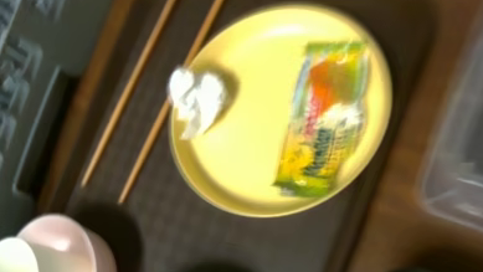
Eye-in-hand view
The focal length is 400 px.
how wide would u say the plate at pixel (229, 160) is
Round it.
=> Approximately 19 cm
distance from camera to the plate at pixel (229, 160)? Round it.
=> Approximately 36 cm
